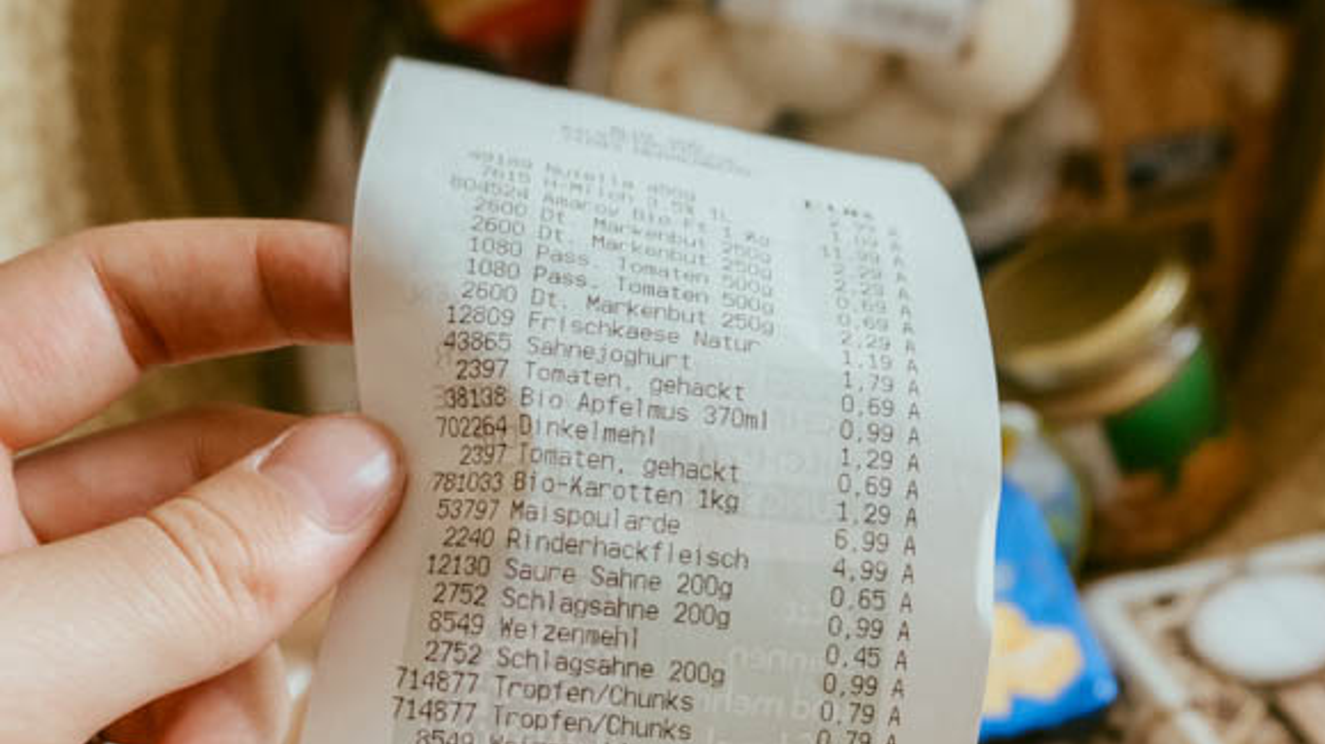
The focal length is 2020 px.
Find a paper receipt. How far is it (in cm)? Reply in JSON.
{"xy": [619, 729], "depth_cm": 29.4}
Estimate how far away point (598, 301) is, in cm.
30.1
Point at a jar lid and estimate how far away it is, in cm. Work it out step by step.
Pixel: (1081, 305)
Endpoints: (992, 339), (1186, 266)
Apparent size = sqrt((1186 - 992)^2 + (339 - 266)^2) = 207 px
Actual size ≈ 4.8 cm
Depth = focal length * actual size / apparent size = 2020 * 4.8 / 207 = 46.8 cm
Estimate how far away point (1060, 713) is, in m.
0.418
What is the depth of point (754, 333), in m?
0.306
